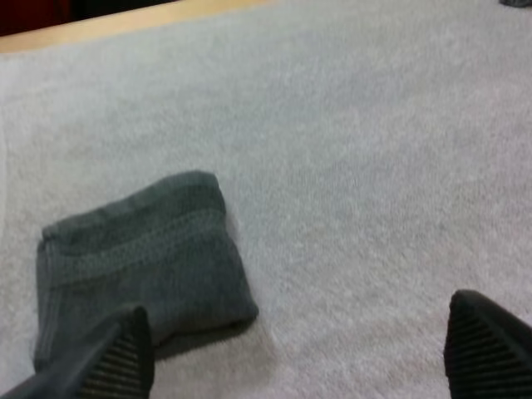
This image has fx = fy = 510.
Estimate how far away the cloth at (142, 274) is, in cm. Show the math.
True size: about 14.1 cm
Edge pixels: (39, 307), (234, 246)
Size in the image = sqrt((234 - 39)^2 + (307 - 246)^2) = 204 px
Depth = focal length * true size / size in the image = 510 * 14.1 / 204 = 35.2 cm
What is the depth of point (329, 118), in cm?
47.0
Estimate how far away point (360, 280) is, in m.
0.354
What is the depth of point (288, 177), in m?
0.426
